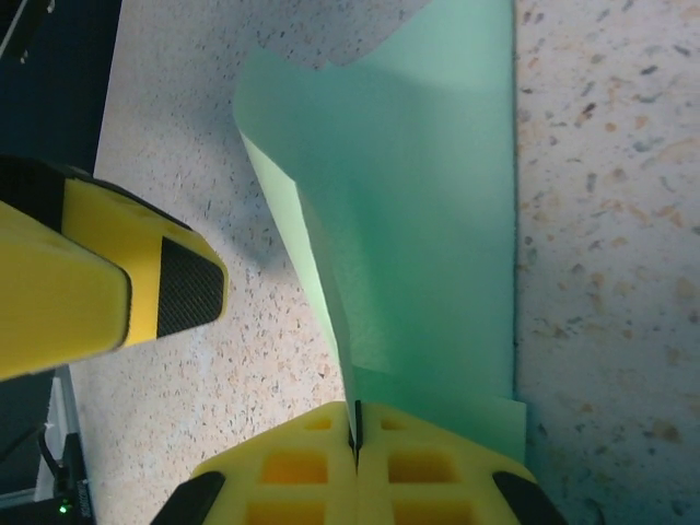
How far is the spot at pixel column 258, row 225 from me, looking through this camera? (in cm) Estimated at 18.2 cm.
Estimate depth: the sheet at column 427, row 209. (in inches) 4.3 in or so.
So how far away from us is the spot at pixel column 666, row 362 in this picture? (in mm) The camera is 69 mm from the spot at pixel column 666, row 362.
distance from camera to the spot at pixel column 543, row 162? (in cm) 8.8 cm or so.
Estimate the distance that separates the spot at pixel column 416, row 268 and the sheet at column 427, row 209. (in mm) Around 15 mm, point to point.
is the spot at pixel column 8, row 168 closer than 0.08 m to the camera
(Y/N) N
